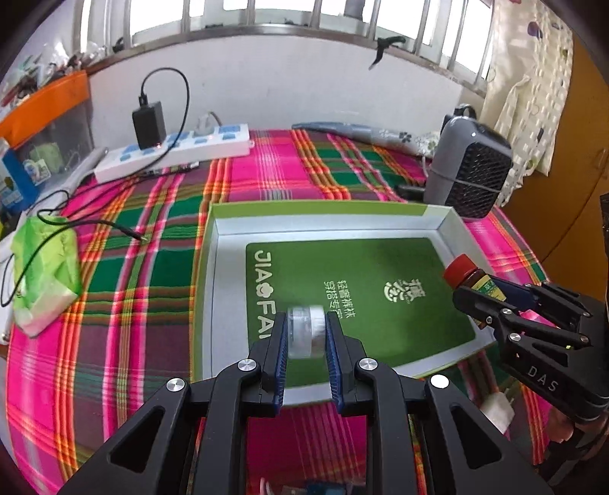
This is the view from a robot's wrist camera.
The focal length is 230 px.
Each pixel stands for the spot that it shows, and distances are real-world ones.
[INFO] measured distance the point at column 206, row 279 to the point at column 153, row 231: 0.103 metres
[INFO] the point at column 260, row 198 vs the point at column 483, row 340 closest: the point at column 483, row 340
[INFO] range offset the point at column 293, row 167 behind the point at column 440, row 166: 0.082 metres
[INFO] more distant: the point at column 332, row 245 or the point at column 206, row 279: the point at column 332, row 245
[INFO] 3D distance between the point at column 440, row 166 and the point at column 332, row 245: 0.153 metres
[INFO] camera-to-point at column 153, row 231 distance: 0.194 metres
